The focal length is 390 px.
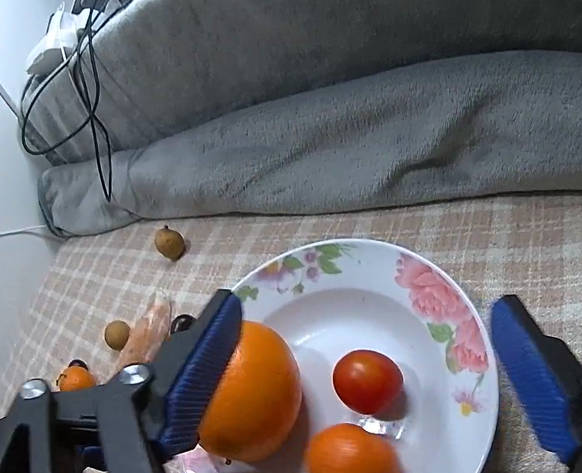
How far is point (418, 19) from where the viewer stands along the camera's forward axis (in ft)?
0.64

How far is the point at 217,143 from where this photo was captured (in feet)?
1.04

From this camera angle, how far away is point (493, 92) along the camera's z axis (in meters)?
0.18

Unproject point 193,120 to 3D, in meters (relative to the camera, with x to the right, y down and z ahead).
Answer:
(-0.097, -0.107, 0.352)

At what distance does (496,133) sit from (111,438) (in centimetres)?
22.6

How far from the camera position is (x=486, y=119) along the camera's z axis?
194mm

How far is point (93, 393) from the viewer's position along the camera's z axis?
0.253 feet

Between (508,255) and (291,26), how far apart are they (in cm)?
20.2

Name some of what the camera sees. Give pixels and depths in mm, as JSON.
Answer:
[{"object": "white floral plate", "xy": [480, 402], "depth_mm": 133}, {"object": "red tomato", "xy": [368, 381], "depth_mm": 165}, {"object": "grey rolled blanket", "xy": [455, 133], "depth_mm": 208}, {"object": "small mandarin", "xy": [353, 462], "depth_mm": 132}]

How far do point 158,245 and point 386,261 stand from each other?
0.23 meters

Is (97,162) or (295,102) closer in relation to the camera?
(295,102)

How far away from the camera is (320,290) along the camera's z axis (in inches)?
8.85

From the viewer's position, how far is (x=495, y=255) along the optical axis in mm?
198

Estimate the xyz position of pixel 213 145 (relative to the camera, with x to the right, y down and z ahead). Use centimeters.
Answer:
(-6.7, -7.6, 31.9)

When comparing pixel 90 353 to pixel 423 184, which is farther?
pixel 90 353

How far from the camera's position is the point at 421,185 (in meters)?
0.24

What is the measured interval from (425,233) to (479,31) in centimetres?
13.2

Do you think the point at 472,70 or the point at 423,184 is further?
the point at 423,184
